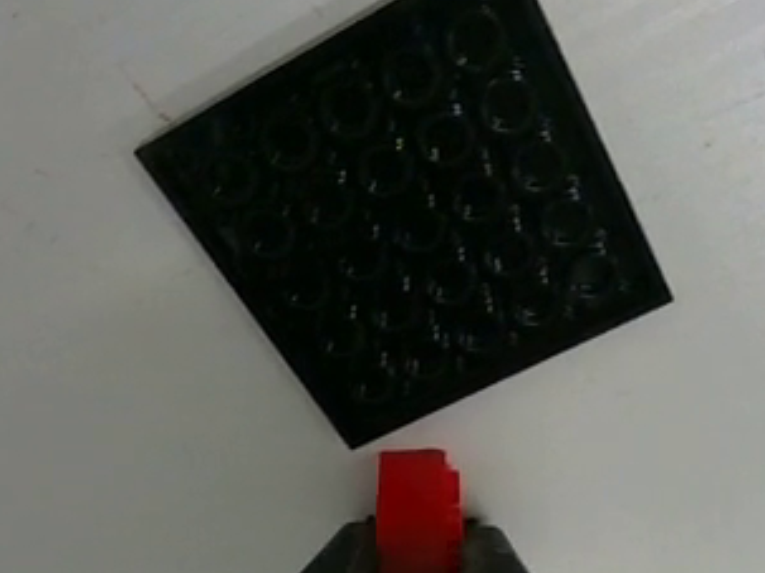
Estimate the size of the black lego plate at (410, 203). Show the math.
Actual size ≈ 4.8 cm
Edge pixels: (238, 293), (588, 118)
Size in the image = √((588 − 238)² + (293 − 118)²) = 391 px
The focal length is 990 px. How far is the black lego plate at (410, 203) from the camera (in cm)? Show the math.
Depth = focal length × actual size ÷ size in the image = 990 × 4.8 ÷ 391 = 12.2 cm
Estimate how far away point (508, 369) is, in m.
0.131
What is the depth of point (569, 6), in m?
0.109
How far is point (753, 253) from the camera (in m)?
0.127
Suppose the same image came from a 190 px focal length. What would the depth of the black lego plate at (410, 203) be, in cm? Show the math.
Depth = focal length × actual size ÷ size in the image = 190 × 4.8 ÷ 391 = 2.3 cm
